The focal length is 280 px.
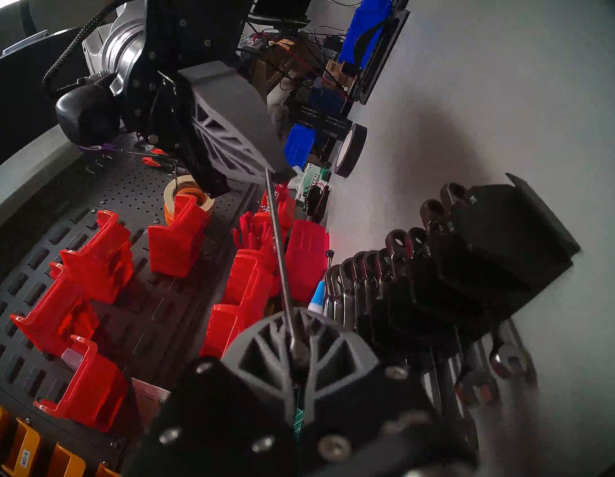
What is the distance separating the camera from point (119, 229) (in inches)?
17.12

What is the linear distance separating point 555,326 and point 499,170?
0.10 meters

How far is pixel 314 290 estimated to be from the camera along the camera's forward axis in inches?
19.35

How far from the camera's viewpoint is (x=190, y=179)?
0.63m

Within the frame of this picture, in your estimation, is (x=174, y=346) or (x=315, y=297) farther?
(x=174, y=346)

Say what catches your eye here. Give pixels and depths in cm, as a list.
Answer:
- rack (486, 257): 9.7 cm

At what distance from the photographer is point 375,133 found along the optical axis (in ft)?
1.53

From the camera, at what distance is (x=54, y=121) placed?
2.330ft

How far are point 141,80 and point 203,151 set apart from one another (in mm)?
54

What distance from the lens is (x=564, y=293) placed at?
8.9 cm

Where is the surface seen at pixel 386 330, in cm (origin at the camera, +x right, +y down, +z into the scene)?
(4.2, 4.9, 14.3)

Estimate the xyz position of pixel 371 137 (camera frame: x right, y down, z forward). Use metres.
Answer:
(0.116, -0.180, 0.480)

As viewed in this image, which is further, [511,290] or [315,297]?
[315,297]

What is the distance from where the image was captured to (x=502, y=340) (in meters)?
0.10

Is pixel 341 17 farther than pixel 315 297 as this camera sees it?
Yes

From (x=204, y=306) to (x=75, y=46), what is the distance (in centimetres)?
50.0

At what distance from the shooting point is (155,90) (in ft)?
0.48

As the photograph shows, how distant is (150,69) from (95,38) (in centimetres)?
18.2
